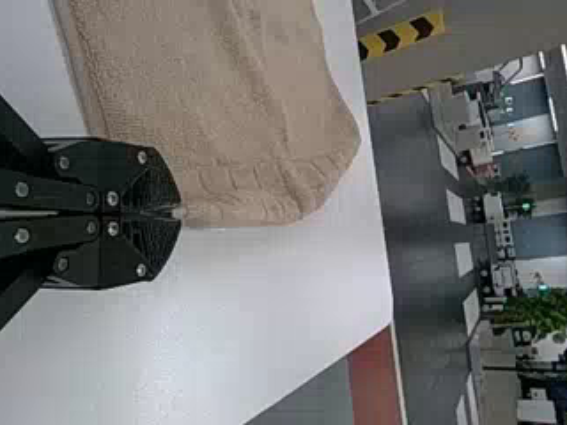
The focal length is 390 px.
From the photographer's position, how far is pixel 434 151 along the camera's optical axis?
5999 millimetres

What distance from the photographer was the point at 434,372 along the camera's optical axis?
12.846 feet

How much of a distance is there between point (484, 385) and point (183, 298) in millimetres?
7093

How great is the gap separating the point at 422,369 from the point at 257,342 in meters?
3.810

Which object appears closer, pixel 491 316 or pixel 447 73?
pixel 447 73

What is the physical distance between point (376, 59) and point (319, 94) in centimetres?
212.3

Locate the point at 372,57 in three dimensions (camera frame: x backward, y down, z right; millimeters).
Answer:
(-2291, -940, 544)

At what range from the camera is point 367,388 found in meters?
2.574

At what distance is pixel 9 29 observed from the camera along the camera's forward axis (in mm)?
215

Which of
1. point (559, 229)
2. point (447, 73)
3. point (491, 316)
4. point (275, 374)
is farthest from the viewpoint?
point (559, 229)

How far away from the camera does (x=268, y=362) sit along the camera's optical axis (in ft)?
1.053

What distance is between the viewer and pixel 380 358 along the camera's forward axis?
9.304 feet

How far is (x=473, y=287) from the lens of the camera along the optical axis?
7.246 m

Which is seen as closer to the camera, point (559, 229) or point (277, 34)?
point (277, 34)

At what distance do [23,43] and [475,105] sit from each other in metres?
8.694

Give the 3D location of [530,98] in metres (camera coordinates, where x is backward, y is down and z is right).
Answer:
(-11.082, -3.465, 7.485)

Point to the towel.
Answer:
(229, 107)

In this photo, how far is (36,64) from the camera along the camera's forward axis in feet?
0.727
